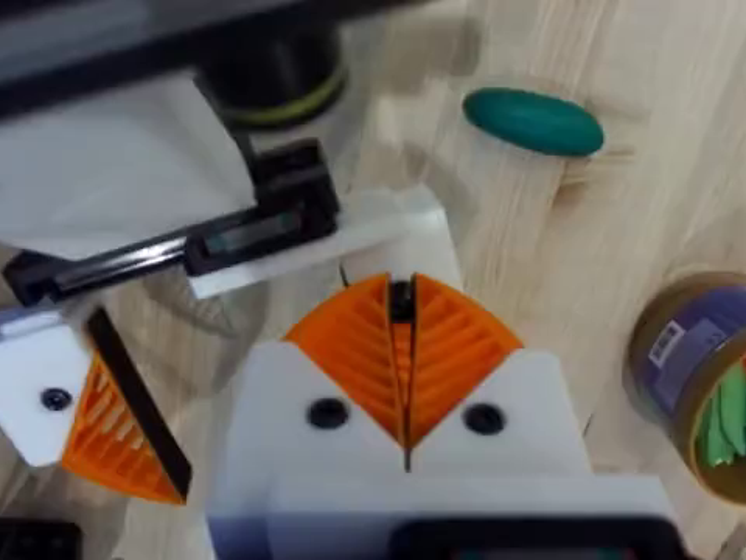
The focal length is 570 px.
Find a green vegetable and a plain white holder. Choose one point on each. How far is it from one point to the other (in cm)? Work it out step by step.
Green vegetable: at (533, 120), depth ~ 33.7 cm
Plain white holder: at (393, 234), depth ~ 19.1 cm
Offset across the image ~ 11.3 cm
Depth offset = 33.7 - 19.1 = 14.6 cm
Straight-line distance = sqrt(offset across the image**2 + depth offset**2) = sqrt(11.3**2 + 14.6**2) = 18.5 cm
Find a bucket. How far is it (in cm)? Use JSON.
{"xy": [728, 388], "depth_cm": 35.9}
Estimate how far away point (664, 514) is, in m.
0.10
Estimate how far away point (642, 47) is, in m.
0.36
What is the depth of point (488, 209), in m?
0.39
